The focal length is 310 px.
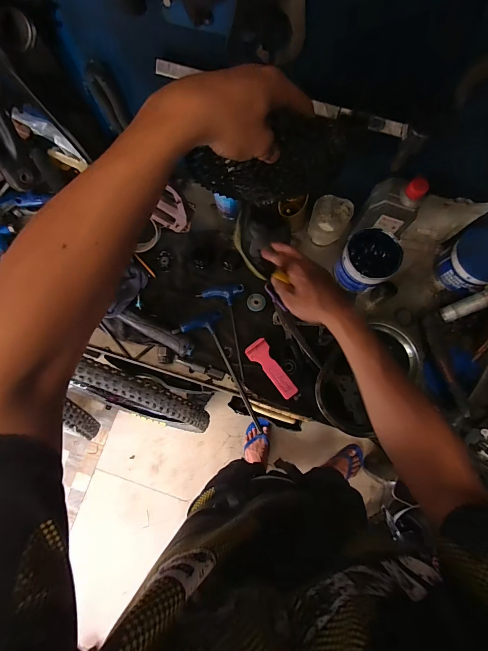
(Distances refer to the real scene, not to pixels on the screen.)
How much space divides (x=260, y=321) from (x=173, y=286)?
19.5cm

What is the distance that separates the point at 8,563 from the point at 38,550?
0.015 metres

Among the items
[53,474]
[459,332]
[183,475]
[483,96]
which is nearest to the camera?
[53,474]

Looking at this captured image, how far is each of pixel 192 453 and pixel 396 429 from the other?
1140 millimetres

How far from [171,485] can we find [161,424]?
261 millimetres

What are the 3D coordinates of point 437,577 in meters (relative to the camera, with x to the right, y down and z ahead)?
(0.145, 0.189, 0.234)

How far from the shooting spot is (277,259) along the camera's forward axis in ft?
1.531

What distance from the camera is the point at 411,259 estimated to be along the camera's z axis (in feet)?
2.164

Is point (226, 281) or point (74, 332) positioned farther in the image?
point (226, 281)

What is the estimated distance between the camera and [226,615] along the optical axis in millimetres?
219

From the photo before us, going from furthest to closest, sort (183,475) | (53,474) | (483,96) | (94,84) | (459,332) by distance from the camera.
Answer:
(183,475) → (459,332) → (94,84) → (483,96) → (53,474)

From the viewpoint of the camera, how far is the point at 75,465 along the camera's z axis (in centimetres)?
135.3

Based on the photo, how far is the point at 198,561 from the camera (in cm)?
23.8

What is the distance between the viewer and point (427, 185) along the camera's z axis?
49.4 cm

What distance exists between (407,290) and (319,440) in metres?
0.884

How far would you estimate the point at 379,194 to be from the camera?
542 millimetres

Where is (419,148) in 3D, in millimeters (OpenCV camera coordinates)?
(250, -252, 446)

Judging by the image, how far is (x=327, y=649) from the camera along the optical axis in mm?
191

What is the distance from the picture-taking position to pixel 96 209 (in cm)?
21.7

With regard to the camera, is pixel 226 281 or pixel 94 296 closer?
pixel 94 296

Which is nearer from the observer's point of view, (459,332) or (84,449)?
(459,332)

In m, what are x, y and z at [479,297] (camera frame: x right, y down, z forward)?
(0.420, -0.050, 0.559)

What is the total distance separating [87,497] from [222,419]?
2.139 ft
